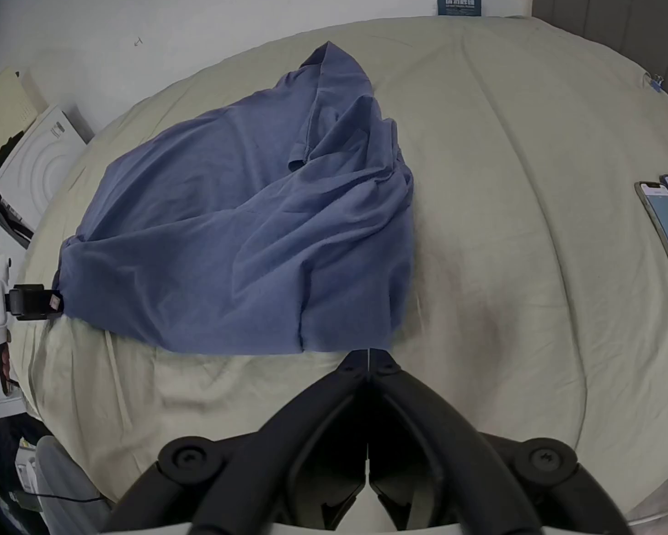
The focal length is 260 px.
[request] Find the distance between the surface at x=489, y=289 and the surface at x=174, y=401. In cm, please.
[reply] Somewhere around 24.2 centimeters.
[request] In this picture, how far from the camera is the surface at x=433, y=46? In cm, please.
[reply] It's roughly 32.4 centimeters from the lens.
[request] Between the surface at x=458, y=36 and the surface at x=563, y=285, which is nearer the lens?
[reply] The surface at x=563, y=285 is the nearer one.
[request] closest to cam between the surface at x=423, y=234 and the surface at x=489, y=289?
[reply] Going with the surface at x=489, y=289.
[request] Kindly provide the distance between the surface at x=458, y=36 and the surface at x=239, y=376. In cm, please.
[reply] Straight line: 64.5 centimeters.
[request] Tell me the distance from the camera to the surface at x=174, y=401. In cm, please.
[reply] The camera is 16.3 centimeters from the surface at x=174, y=401.
